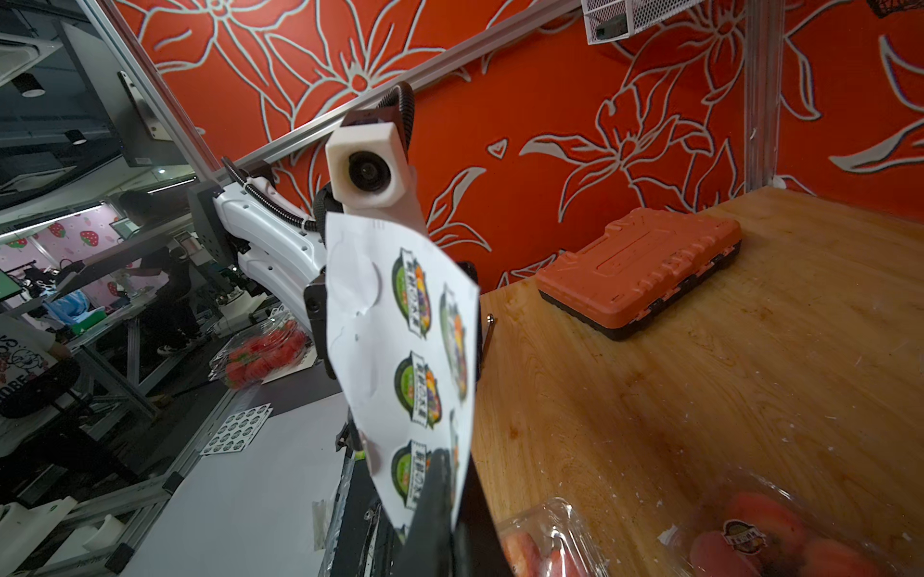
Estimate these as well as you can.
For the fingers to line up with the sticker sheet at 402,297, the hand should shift 1.5 cm to the left.
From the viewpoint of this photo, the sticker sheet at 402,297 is 9.2 cm away.
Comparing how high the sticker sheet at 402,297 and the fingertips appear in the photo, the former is higher.
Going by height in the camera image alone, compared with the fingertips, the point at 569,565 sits lower.
